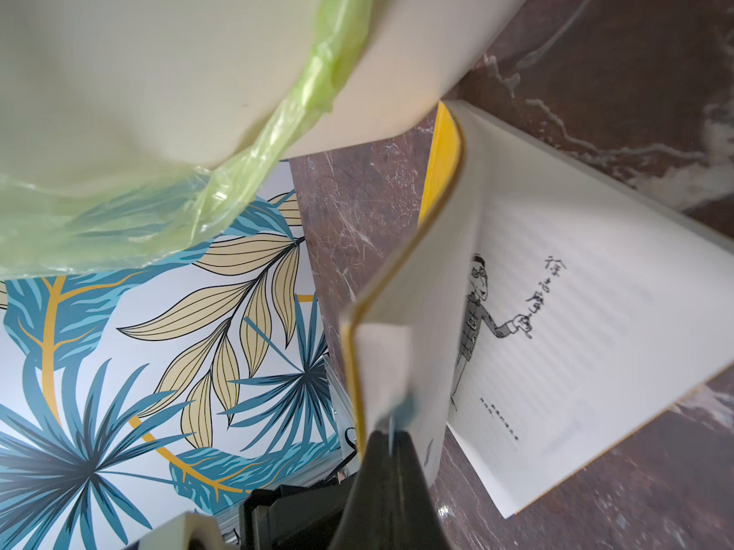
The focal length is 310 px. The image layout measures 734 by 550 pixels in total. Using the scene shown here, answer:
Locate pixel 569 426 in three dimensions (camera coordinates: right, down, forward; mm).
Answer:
(98, 68, 143)

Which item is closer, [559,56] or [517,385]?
[559,56]

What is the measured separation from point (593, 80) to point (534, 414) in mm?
145

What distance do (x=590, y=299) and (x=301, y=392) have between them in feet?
2.420

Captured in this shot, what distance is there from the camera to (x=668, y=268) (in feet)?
0.308

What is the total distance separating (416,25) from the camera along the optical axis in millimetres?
97

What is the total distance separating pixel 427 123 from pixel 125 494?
857mm

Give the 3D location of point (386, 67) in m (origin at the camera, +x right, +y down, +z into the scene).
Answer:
(0.008, -0.071, 0.112)

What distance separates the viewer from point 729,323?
0.277 ft

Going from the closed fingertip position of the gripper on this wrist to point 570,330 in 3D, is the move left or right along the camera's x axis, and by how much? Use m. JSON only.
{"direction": "right", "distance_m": 0.081}

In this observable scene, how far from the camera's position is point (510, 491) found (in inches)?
8.05

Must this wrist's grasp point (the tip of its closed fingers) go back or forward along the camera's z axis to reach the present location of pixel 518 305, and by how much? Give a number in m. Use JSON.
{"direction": "forward", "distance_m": 0.051}

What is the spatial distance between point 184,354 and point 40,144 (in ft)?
2.061

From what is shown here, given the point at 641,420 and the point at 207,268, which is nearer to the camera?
the point at 641,420

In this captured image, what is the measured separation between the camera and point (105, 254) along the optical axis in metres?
0.140

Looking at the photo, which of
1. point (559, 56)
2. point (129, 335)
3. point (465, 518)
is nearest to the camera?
point (559, 56)

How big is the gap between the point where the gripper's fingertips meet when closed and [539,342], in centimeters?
9.1

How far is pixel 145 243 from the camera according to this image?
0.144m

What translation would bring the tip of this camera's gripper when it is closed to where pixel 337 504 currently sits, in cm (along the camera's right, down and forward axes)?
(-2.4, 7.8, 9.2)

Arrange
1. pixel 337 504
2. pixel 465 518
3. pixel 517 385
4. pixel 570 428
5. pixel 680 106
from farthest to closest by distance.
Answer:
pixel 465 518, pixel 337 504, pixel 517 385, pixel 570 428, pixel 680 106

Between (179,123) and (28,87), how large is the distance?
0.113ft

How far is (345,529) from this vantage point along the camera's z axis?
2.47 inches

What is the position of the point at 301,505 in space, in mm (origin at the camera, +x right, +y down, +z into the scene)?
(-39, 132, 196)

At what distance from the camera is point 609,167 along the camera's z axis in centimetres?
10.3

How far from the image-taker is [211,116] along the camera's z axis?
104 mm

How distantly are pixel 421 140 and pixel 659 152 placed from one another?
129mm
